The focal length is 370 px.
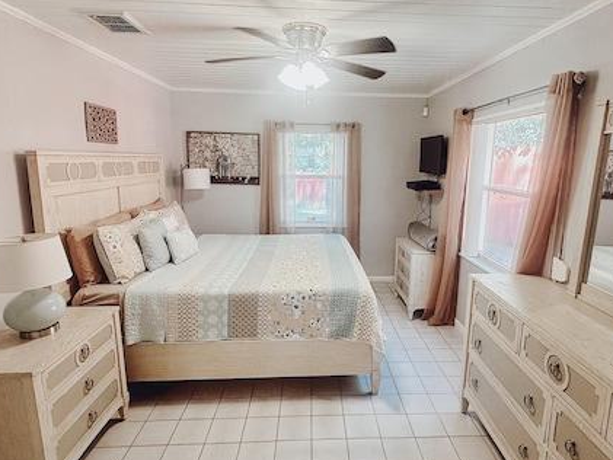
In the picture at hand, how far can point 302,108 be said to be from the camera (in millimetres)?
4450

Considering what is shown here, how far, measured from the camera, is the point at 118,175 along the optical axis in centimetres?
320

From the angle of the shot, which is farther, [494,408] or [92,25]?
[92,25]

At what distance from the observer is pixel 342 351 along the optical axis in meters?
2.46

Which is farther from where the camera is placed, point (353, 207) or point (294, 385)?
point (353, 207)

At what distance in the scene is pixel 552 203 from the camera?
2026 mm

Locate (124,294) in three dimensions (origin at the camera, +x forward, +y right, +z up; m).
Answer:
(2.41, -1.12, -0.40)

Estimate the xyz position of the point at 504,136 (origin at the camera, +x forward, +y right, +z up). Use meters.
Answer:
(2.99, 1.67, 0.79)

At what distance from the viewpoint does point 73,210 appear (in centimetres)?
260

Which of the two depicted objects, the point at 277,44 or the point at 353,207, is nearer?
the point at 277,44

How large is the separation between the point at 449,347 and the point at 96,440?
2590 millimetres

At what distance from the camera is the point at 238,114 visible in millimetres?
4468

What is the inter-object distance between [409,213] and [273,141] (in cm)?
193

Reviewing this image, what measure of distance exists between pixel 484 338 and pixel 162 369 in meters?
1.99

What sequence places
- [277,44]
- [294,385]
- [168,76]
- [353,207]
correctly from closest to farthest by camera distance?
[277,44] < [294,385] < [168,76] < [353,207]

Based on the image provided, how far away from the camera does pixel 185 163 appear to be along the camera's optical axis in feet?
15.1

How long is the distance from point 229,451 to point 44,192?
72.0 inches

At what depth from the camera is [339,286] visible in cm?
248

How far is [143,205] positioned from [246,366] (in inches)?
77.0

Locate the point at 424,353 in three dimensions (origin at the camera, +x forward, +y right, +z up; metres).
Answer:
(3.05, 0.99, -1.02)

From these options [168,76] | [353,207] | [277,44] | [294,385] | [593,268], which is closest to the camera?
[593,268]

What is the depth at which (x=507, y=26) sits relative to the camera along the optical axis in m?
2.10

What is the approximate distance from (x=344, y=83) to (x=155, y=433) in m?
3.42
